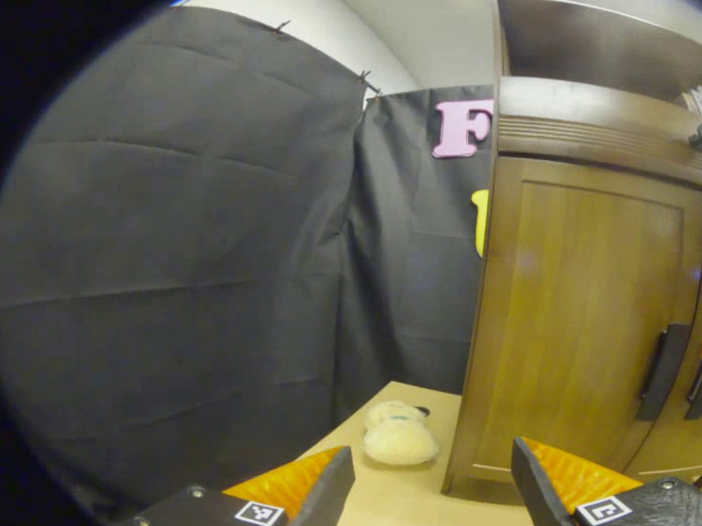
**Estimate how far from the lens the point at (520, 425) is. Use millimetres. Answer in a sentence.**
The scene depth at the point at (520, 425) is 279 millimetres.

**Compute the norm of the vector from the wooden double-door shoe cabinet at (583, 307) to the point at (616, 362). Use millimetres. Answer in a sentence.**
The wooden double-door shoe cabinet at (583, 307) and the point at (616, 362) are 90 millimetres apart.

